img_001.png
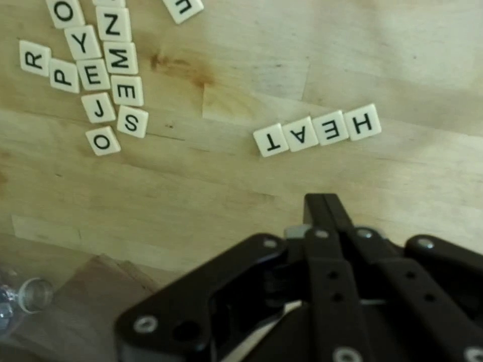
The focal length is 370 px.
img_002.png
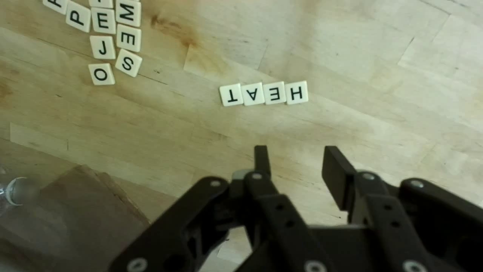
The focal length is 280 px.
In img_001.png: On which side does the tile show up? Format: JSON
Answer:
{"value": "right"}
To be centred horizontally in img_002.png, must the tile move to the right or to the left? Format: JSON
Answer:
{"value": "right"}
